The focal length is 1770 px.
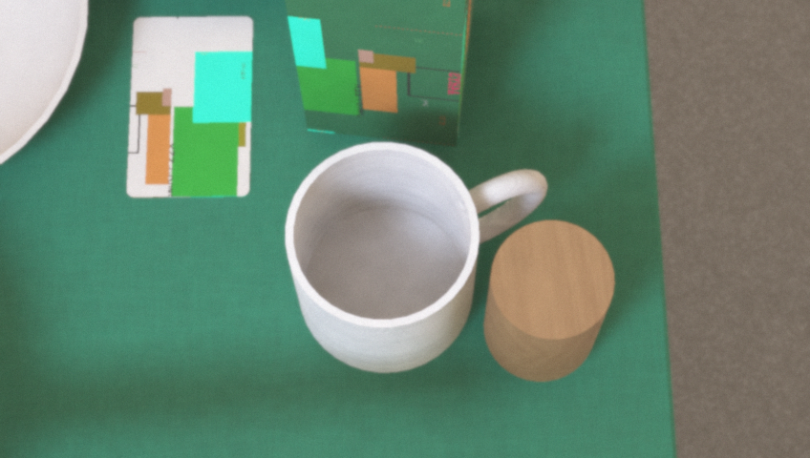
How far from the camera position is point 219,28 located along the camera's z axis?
80.2 centimetres

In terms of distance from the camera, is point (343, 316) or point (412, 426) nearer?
point (343, 316)

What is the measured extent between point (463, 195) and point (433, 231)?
0.077 m

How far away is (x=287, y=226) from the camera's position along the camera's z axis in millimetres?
691

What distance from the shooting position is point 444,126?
0.761m

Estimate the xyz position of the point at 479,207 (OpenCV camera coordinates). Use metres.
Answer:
(0.030, -0.009, 0.704)

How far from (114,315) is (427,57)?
18.5cm

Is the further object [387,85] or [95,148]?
[95,148]

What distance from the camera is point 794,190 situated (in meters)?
1.676

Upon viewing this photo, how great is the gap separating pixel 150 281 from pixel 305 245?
0.076 metres

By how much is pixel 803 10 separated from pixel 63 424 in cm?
115.7

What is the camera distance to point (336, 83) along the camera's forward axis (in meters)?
0.728

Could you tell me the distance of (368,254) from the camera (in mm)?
766

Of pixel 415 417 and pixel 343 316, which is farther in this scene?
pixel 415 417

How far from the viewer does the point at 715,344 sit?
1632 millimetres

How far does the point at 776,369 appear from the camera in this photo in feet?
5.332

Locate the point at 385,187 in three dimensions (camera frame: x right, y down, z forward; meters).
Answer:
(-0.008, -0.018, 0.745)
